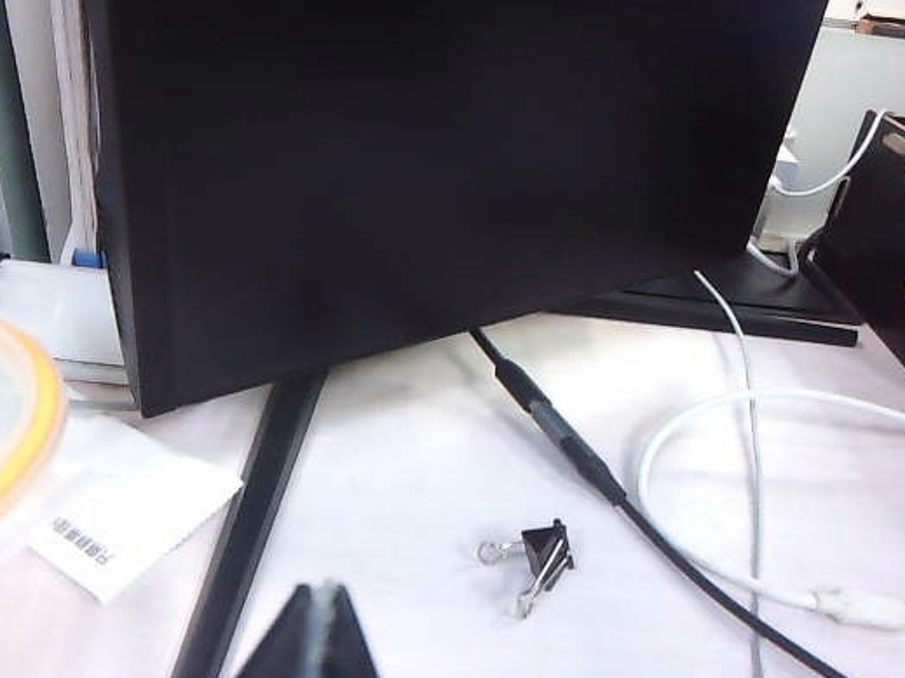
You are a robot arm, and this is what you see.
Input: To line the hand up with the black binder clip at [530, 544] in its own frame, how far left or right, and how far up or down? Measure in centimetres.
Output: Right by 5.7 cm / down by 14.9 cm
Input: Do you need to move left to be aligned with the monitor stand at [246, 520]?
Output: Yes
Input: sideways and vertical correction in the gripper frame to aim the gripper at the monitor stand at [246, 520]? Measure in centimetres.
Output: Left by 5.4 cm / down by 15.3 cm
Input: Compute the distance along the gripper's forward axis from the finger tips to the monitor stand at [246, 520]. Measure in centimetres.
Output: 16.8 cm
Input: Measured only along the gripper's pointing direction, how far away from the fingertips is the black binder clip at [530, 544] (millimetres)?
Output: 153 mm
